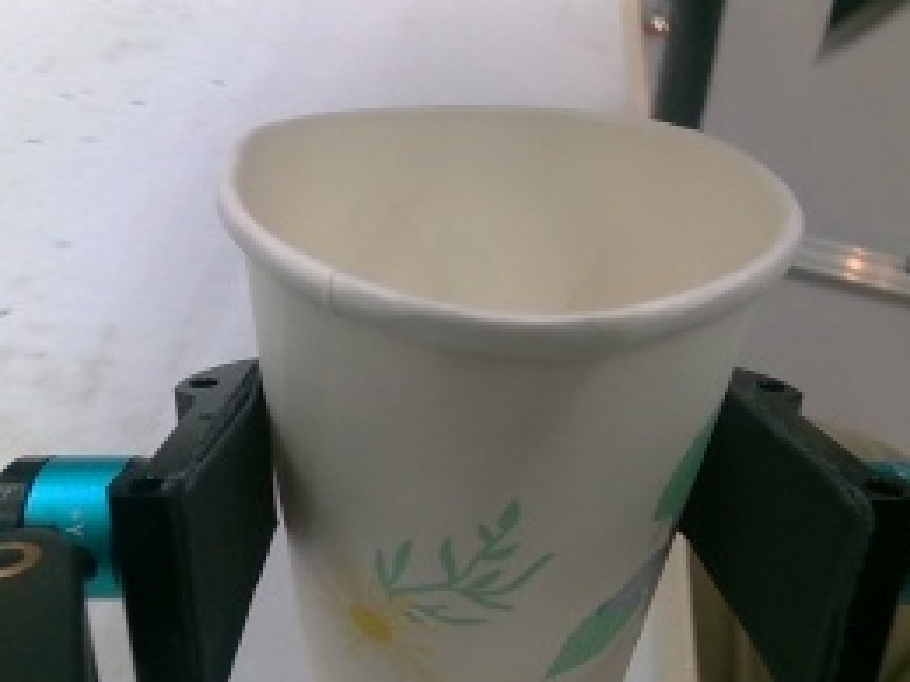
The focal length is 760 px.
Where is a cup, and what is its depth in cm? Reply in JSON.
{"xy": [516, 260], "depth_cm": 11.5}
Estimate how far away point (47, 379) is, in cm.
21.6
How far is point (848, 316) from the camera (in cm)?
123.5
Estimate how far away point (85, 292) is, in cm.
23.6
